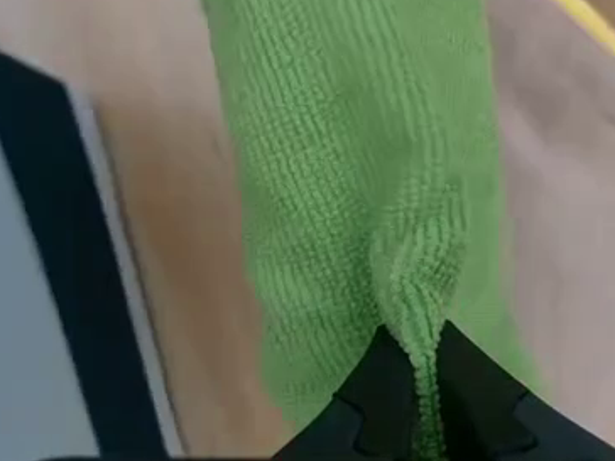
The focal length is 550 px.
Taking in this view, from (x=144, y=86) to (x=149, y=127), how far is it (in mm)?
21

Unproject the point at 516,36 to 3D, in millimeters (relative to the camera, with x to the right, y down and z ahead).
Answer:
(96, -89, 246)

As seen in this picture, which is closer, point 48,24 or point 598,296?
point 598,296

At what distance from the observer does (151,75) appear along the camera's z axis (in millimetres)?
294

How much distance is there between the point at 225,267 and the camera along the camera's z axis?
0.957ft

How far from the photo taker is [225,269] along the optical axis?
0.957ft

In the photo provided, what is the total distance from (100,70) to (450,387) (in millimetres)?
280

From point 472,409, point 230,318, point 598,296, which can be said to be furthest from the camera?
point 230,318

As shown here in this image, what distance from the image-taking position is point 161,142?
0.30m

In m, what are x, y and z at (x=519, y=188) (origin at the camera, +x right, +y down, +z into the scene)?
(0.101, -0.020, 0.251)

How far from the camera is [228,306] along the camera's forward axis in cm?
29.3

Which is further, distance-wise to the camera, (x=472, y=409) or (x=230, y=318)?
(x=230, y=318)

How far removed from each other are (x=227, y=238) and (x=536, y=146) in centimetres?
16.0

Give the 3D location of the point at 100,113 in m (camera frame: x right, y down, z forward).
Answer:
(-0.107, -0.061, 0.303)

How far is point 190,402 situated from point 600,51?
0.27m

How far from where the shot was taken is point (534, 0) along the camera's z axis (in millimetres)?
243

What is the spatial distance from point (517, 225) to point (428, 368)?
0.624 ft

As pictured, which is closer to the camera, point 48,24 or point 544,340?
point 544,340

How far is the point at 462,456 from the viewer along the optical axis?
0.07m

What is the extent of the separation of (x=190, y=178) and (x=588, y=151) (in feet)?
0.65

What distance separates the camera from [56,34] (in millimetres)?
306

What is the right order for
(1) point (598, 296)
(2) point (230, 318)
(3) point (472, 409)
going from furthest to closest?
(2) point (230, 318) > (1) point (598, 296) > (3) point (472, 409)

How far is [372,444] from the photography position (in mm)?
59
